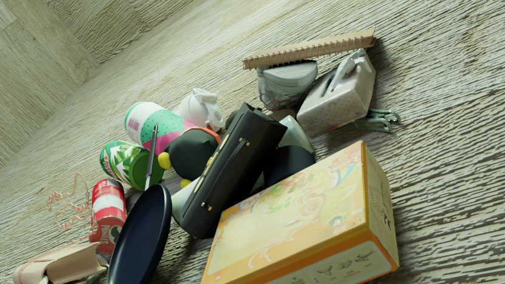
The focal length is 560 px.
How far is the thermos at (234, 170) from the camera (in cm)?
83.1
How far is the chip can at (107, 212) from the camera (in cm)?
108.1
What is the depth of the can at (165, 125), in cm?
107.8
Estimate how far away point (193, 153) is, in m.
0.929
